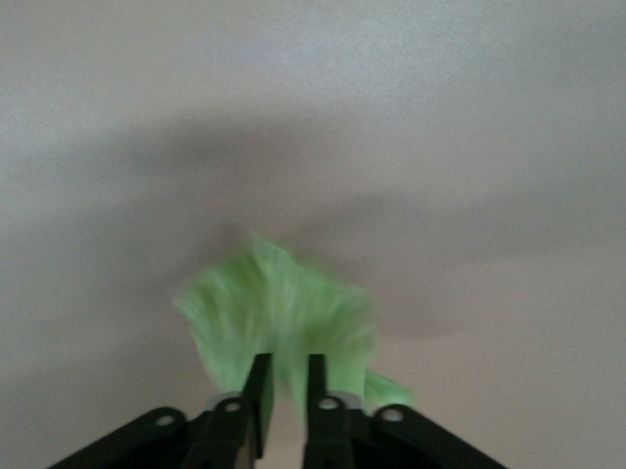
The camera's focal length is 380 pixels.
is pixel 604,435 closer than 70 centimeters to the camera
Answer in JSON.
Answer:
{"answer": true}
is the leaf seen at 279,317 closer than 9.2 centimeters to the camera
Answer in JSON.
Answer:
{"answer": false}
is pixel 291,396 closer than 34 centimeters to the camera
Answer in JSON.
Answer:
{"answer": true}
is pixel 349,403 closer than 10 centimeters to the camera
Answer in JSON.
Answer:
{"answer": false}
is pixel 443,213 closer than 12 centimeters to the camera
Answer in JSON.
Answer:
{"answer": false}
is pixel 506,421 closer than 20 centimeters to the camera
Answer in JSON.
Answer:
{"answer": false}
